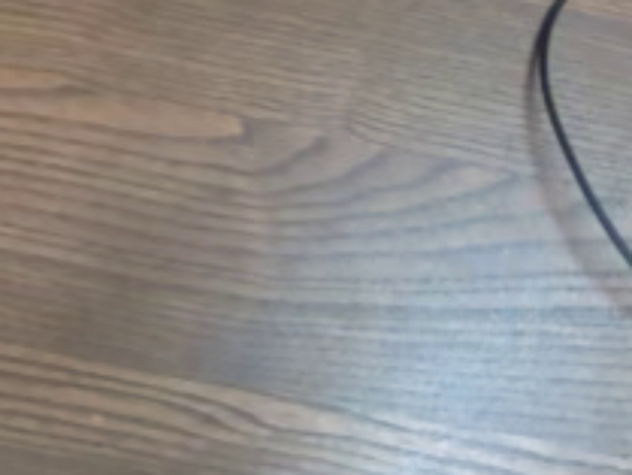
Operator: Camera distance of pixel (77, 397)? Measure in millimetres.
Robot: 442
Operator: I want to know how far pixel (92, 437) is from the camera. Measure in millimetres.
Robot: 439
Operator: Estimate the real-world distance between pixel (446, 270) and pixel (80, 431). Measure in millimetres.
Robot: 177
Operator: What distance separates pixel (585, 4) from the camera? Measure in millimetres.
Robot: 489
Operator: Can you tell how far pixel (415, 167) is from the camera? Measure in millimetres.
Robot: 468
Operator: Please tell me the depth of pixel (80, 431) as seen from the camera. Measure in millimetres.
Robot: 440
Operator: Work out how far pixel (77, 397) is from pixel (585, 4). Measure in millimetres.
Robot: 310
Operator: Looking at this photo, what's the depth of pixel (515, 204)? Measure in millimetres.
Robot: 468
